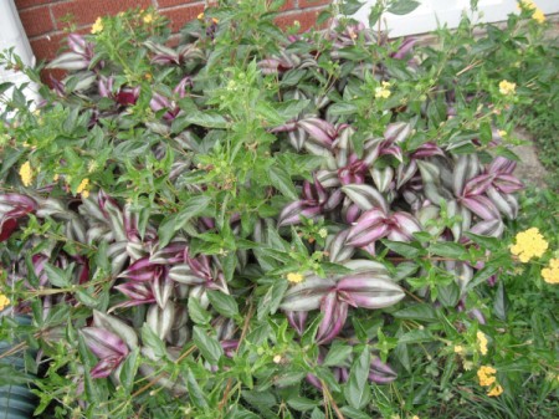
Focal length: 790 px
**What depth would a depth sensor at the camera report for the red brick at pixel (299,18)?
Options: 3.5 m | 2.4 m**
2.4 m

